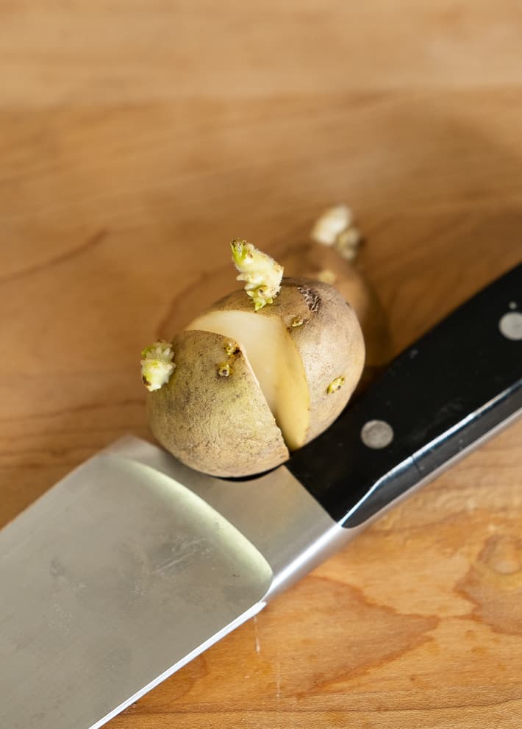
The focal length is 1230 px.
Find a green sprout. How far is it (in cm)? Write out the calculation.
Position in the image: (256, 273)
Edges: (237, 239), (273, 302)
Size in pixels = √((273 - 237)² + (302 - 239)²) = 73 px
True size ≈ 1.5 cm
Depth = focal length · true size / size in pixels = 1230 · 1.5 / 73 = 25.3 cm
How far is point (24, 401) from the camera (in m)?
0.324
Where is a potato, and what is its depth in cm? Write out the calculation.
Position in the image: (254, 371)
Edges: (167, 448), (340, 293)
Size in pixels = √((340 - 167)² + (448 - 293)²) = 232 px
True size ≈ 5.1 cm
Depth = focal length · true size / size in pixels = 1230 · 5.1 / 232 = 27.0 cm
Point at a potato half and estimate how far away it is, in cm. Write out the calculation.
Position in the image: (295, 352)
Edges: (242, 292), (338, 414)
Size in pixels = √((338 - 242)² + (414 - 292)²) = 155 px
True size ≈ 3.4 cm
Depth = focal length · true size / size in pixels = 1230 · 3.4 / 155 = 27.0 cm
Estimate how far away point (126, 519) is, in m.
0.285
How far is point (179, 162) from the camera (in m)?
0.383
